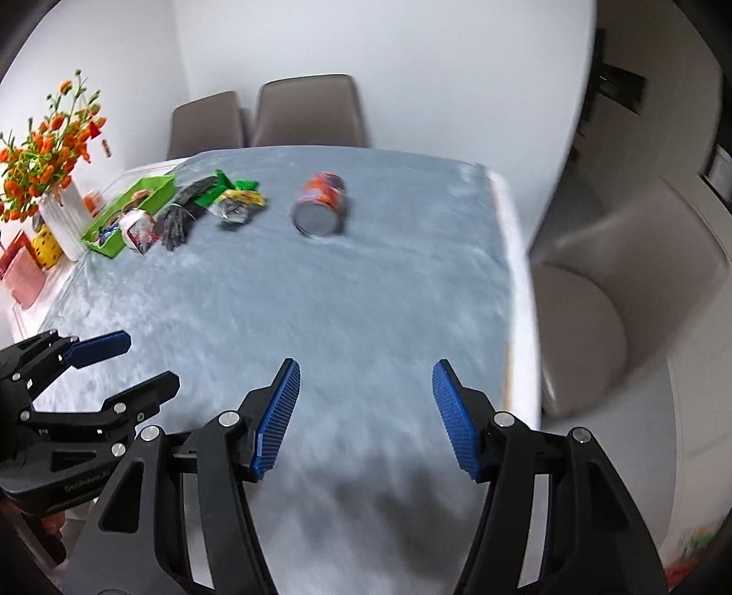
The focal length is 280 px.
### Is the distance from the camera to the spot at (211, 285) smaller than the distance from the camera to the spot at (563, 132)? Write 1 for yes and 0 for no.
1

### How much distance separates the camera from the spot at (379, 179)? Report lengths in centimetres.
The spot at (379, 179) sits 47.4 cm from the camera.

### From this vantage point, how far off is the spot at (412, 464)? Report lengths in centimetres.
The camera depth at the spot at (412, 464) is 20.4 cm.

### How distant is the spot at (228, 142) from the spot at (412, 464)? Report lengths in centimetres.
The distance from the spot at (412, 464) to the spot at (228, 142) is 122.3 cm.

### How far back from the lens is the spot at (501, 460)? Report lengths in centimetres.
The depth of the spot at (501, 460) is 6.0 cm.

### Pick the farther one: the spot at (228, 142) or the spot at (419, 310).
Of the spot at (228, 142) and the spot at (419, 310), the more remote from the camera is the spot at (228, 142).

